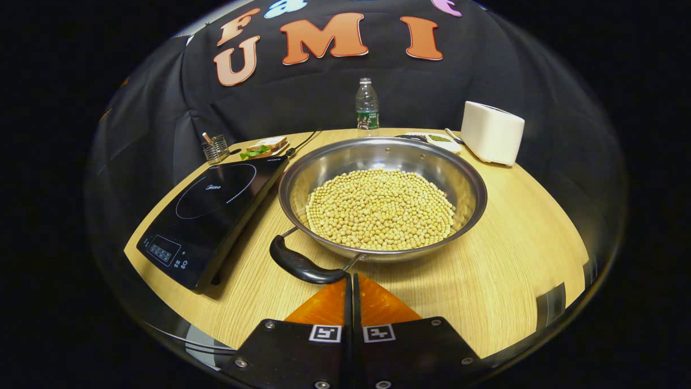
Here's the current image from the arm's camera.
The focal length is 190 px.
Work out how far point x=339, y=102 is from the camera's viewpoint. Use inches.
=> Around 27.0 inches.
Estimate depth: point x=477, y=82. Use inches.
=> Around 19.3 inches.
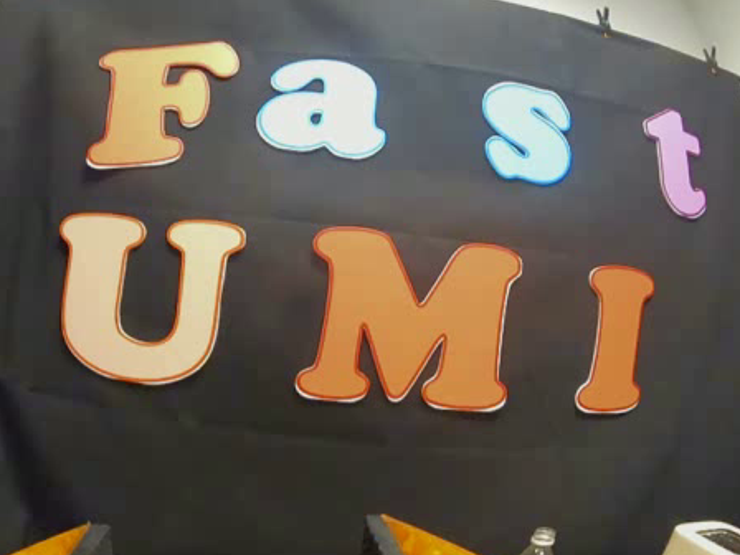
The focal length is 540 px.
Work out how far point x=374, y=374 is from the camera's viewpoint. Use inches.
=> Around 33.4 inches.
Estimate depth: point x=668, y=156. Use inches.
=> Around 41.1 inches.
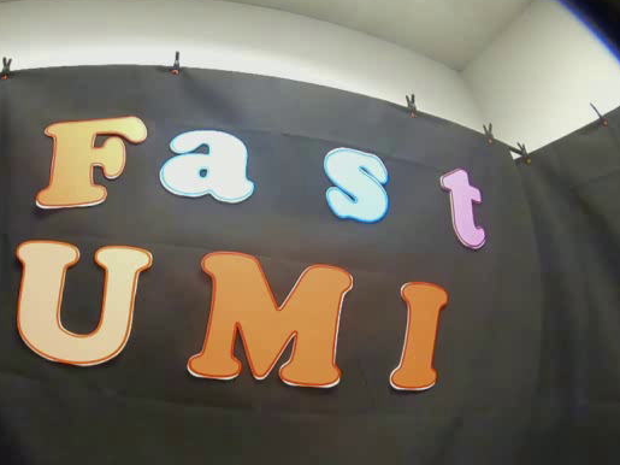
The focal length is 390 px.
Work out how far point x=33, y=448 is from the camera's viewpoint. Use inches.
=> Around 22.3 inches.
Estimate depth: point x=108, y=151. Use inches.
=> Around 36.0 inches.
